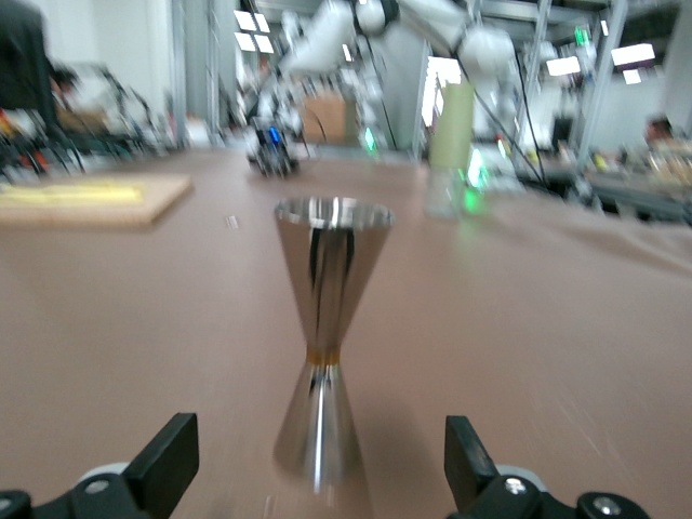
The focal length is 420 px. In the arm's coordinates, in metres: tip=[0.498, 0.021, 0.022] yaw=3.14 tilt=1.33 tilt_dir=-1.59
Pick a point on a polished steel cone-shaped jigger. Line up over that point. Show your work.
Polished steel cone-shaped jigger: at (332, 237)
Going straight down, the gripper lands at: (320, 487)
Offset right in the image ≈ 0.000 m
Offset up in the image ≈ 0.007 m
Image right, in the arm's axes = (cos(yaw), sin(yaw)) = (cos(3.14), sin(3.14)) = (-1.000, 0.002)
Image up, in the arm's axes = (-sin(yaw), cos(yaw)) = (-0.002, -1.000)
Move = offset right × image right + offset up × image up = 0.000 × (-1.000, 0.002) + 0.007 × (-0.002, -1.000) = (0.000, -0.007) m
Target = tip + move = (0.498, 0.021) + (0.000, -0.007) = (0.498, 0.014) m
Distance to move = √(0.000² + (-0.007)²) = 0.007 m
Lined up before the move (within 0.02 m)? 0.007 < 0.02, so yes
